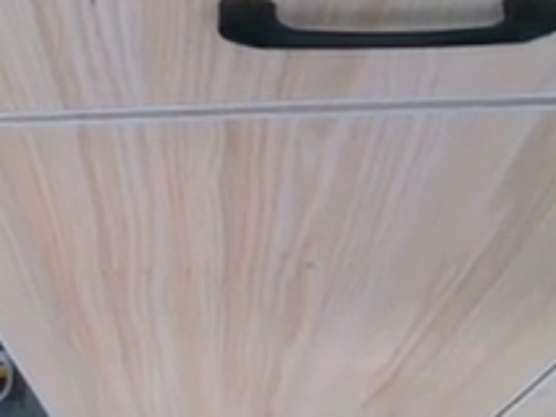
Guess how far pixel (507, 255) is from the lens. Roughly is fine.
About 21 inches from the camera.
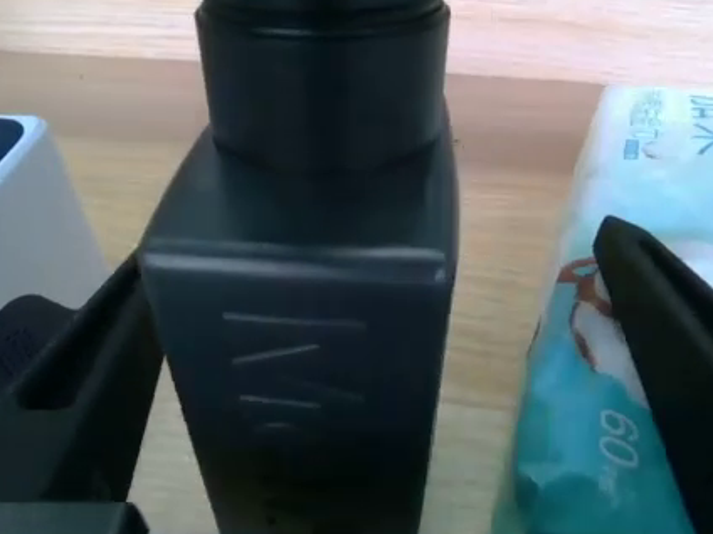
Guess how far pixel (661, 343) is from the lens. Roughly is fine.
About 4 inches from the camera.
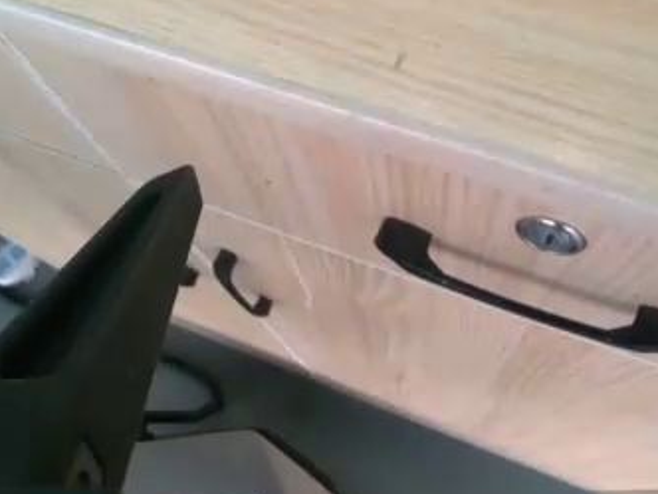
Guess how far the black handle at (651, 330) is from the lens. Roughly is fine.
About 10 inches from the camera.
